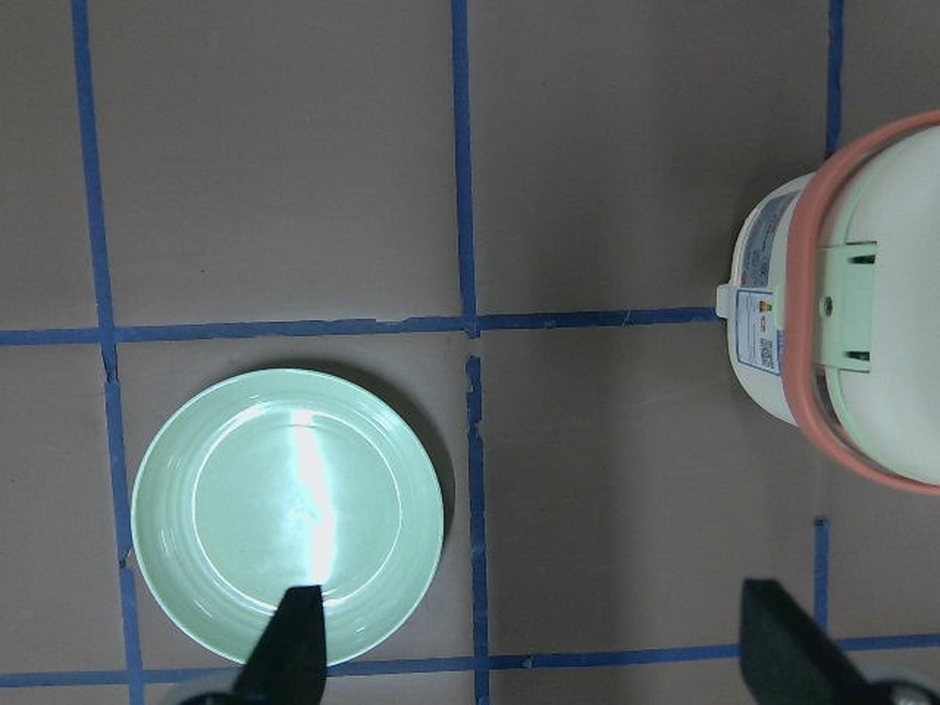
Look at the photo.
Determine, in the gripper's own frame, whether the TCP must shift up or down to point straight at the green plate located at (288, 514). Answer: down
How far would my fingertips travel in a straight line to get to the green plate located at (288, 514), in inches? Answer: 13.5
